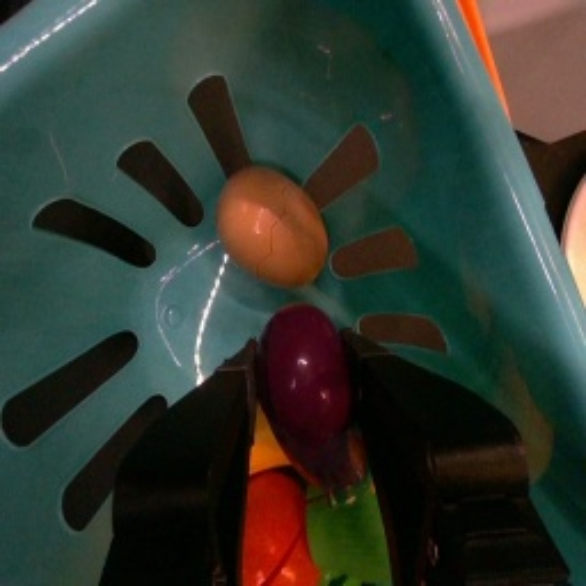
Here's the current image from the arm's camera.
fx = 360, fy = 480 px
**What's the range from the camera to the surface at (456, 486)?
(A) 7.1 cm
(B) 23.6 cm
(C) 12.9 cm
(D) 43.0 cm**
A

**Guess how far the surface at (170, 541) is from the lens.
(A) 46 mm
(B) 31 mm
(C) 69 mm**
C

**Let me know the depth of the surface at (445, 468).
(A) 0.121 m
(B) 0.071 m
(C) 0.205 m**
B

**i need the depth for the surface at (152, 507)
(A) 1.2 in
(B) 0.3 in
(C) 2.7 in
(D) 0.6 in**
C

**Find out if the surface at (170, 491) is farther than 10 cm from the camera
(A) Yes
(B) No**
B

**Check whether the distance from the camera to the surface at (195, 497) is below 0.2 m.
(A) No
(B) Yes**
B

